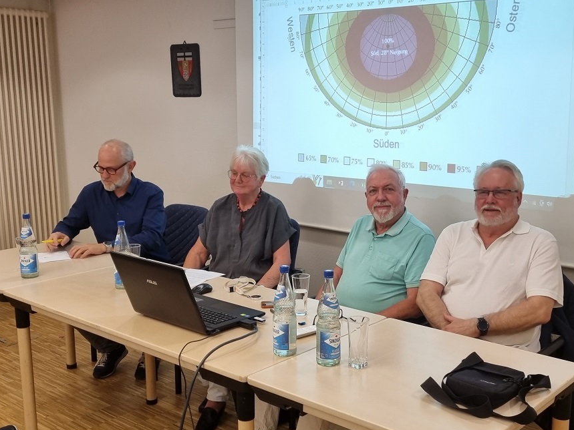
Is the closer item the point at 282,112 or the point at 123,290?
the point at 123,290

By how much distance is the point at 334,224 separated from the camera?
3678 millimetres

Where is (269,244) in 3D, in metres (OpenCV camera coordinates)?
(-0.08, 0.14, 3.10)

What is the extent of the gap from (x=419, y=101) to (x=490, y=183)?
832 millimetres

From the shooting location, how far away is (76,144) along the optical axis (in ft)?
17.7

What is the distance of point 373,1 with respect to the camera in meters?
3.33

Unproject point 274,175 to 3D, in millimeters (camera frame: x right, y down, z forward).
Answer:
(-71, -233, 3898)

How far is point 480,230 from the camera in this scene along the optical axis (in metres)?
2.59

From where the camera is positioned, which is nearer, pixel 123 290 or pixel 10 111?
pixel 123 290

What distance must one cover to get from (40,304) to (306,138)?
1.78 m

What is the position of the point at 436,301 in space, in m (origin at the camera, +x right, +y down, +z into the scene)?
(0.59, 0.34, 2.58)

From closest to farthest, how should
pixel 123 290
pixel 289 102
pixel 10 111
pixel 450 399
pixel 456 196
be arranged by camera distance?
pixel 450 399, pixel 123 290, pixel 456 196, pixel 289 102, pixel 10 111

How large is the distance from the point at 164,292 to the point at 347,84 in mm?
1803

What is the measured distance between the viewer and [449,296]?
259cm

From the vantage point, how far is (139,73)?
15.6 feet

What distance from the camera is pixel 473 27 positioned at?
2988mm

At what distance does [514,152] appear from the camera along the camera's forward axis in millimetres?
2913

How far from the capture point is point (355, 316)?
2.29 meters

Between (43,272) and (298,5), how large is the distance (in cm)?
196

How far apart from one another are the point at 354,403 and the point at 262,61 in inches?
103

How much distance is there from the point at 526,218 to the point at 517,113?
47cm

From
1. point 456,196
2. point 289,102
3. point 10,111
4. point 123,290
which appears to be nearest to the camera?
point 123,290
